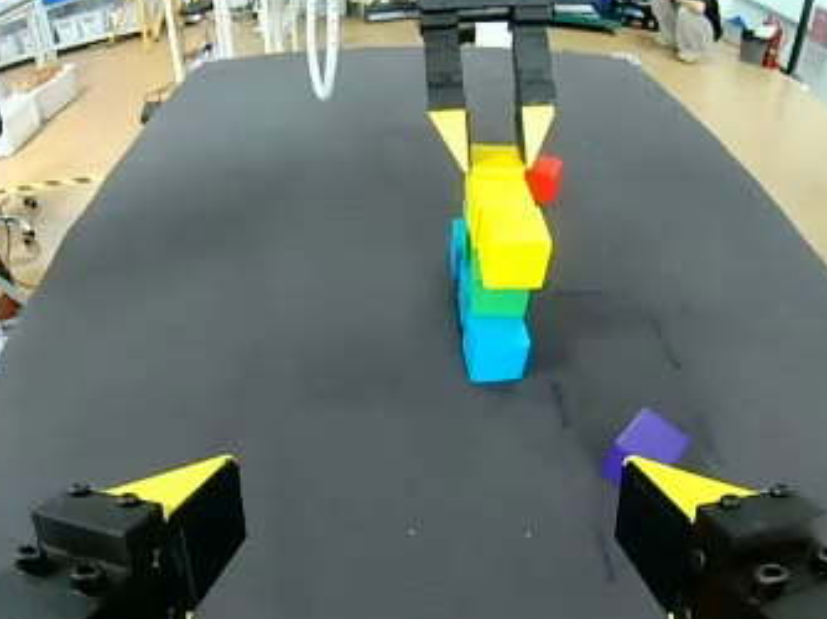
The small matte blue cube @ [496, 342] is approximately 0.035 m in width.
